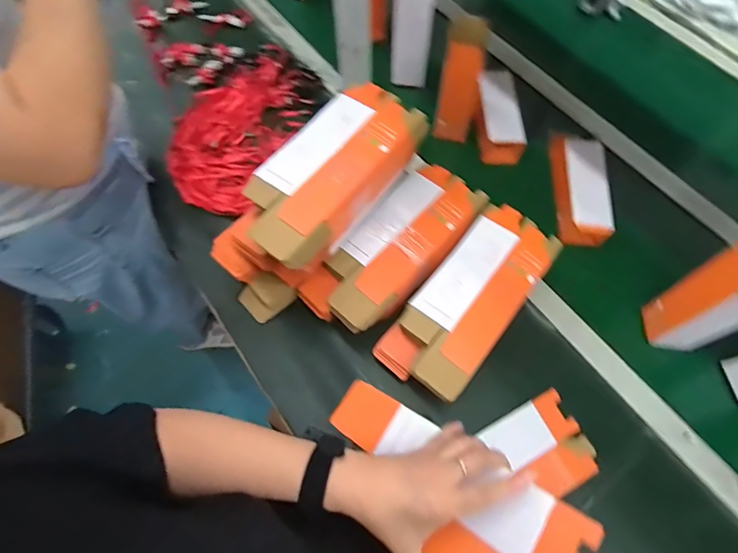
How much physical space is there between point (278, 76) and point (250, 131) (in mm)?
140

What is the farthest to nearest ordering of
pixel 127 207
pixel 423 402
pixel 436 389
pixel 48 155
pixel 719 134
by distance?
pixel 719 134
pixel 127 207
pixel 423 402
pixel 436 389
pixel 48 155

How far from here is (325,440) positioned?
0.409 metres

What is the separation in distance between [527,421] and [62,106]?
653 millimetres

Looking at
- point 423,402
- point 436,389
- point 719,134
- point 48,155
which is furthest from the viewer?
point 719,134

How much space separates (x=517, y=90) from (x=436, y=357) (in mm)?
580

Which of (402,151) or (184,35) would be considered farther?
(184,35)

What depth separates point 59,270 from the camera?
67.9 centimetres

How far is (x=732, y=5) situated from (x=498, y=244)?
2.997 feet

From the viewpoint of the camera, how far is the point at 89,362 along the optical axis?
4.745ft

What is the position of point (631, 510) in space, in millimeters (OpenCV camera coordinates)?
(365, 326, 602)

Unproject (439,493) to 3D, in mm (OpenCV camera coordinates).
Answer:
(60, 183, 369)

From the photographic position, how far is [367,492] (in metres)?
0.368

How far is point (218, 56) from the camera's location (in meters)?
0.916

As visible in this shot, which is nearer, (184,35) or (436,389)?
(436,389)

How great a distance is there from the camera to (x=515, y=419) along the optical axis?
0.612 meters

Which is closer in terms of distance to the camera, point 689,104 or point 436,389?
point 436,389

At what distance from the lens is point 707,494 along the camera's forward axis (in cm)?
56.0

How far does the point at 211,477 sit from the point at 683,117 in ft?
5.995

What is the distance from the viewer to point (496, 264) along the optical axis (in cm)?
59.7

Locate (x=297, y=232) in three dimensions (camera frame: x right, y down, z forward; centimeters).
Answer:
(-8.2, -5.1, 51.1)

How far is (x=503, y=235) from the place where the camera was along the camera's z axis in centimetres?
61.6

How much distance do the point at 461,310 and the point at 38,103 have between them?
49.6 cm
